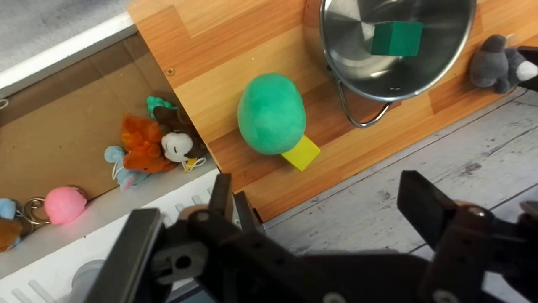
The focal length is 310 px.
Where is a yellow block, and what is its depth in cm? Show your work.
Position in the image: (301, 154)
Endpoints: (290, 164), (312, 141)
Size in pixels = sqrt((312 - 290)^2 + (164 - 141)^2) = 32 px
Physical size ≈ 2.9 cm
Depth = focal length * physical size / size in pixels = 310 * 2.9 / 32 = 28.1 cm
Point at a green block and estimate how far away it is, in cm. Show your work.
Position in the image: (396, 38)
Endpoints: (373, 36), (420, 40)
Size in pixels = sqrt((420 - 373)^2 + (40 - 36)^2) = 47 px
Physical size ≈ 3.9 cm
Depth = focal length * physical size / size in pixels = 310 * 3.9 / 47 = 25.7 cm
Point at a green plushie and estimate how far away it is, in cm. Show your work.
Position in the image: (271, 111)
Endpoints: (264, 74), (278, 154)
Size in pixels = sqrt((278 - 264)^2 + (154 - 74)^2) = 81 px
Physical size ≈ 6.6 cm
Depth = focal length * physical size / size in pixels = 310 * 6.6 / 81 = 25.3 cm
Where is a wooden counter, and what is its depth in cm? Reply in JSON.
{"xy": [226, 55], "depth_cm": 27.5}
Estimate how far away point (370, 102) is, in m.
0.31
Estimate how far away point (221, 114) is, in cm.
29.2
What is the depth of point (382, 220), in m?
0.26
